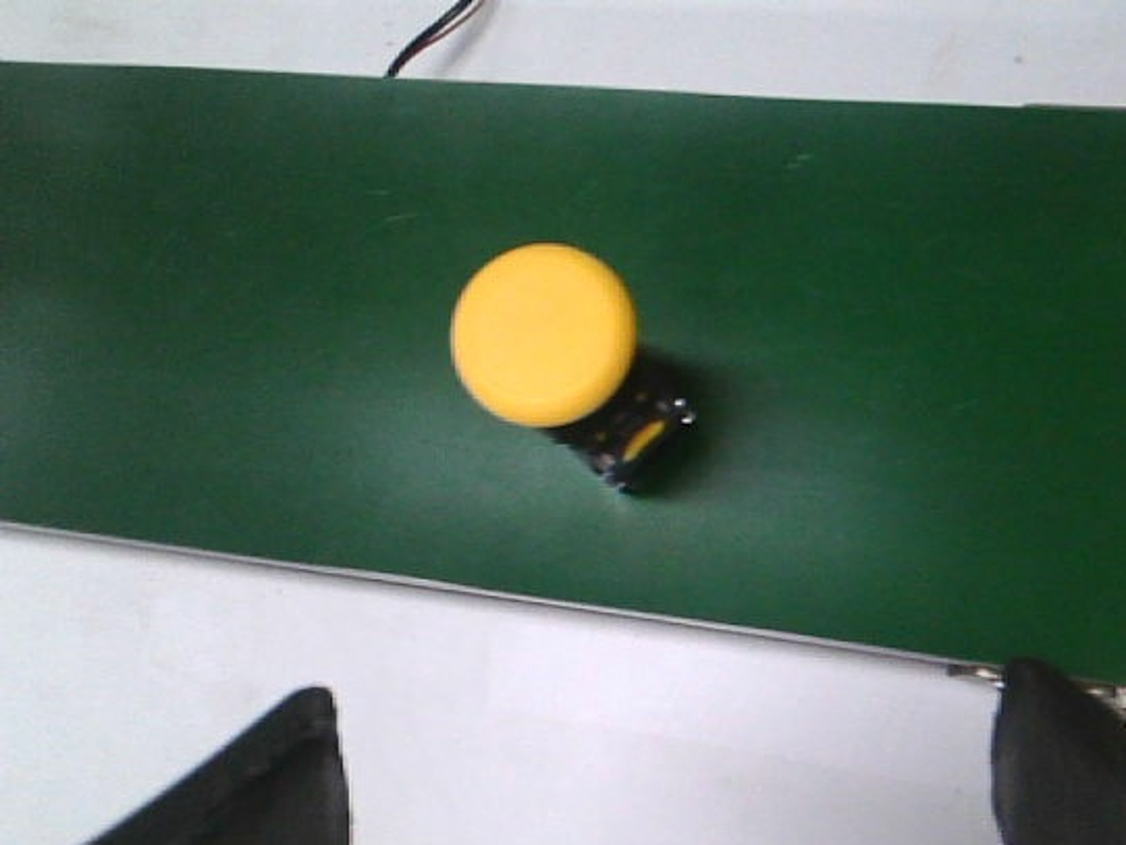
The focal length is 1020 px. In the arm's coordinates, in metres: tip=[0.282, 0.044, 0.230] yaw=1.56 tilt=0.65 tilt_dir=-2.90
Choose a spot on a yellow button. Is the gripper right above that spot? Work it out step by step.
Yellow button: pixel (543, 320)
Spot straight below the gripper: (799, 749)
Gap right in the image: about -0.034 m
Gap up in the image: about 0.082 m
Image right, in the arm's axes = (cos(yaw), sin(yaw)) = (cos(1.56), sin(1.56)) = (0.011, 1.000)
Image up, in the arm's axes = (-sin(yaw), cos(yaw)) = (-1.000, 0.011)
Move = gap right * image right + gap up * image up = -0.034 * (0.011, 1.000) + 0.082 * (-1.000, 0.011) = (-0.082, -0.033) m
New position = tip + move = (0.282, 0.044) + (-0.082, -0.033) = (0.200, 0.011) m
Distance to move = sqrt((-0.082)^2 + (-0.033)^2) = 0.088 m
Lined up (within 0.02 m)? 0.088 >= 0.02, so no
